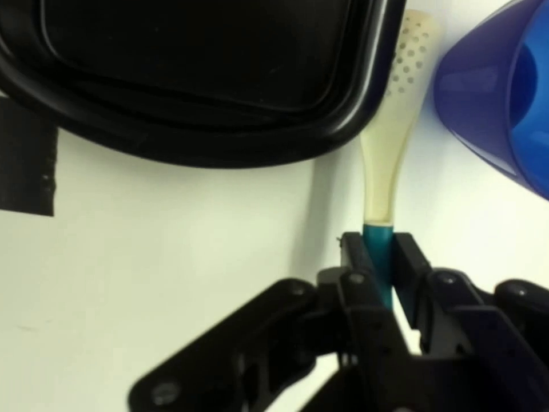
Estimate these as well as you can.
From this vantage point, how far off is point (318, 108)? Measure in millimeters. approximately 188 millimeters
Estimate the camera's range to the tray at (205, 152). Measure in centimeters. approximately 16.6 centimeters
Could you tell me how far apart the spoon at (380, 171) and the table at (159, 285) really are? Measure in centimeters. approximately 12.5 centimeters
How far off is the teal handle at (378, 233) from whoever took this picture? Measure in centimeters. approximately 16.5 centimeters
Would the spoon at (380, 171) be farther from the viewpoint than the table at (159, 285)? no
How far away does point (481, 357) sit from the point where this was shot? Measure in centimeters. approximately 8.5 centimeters
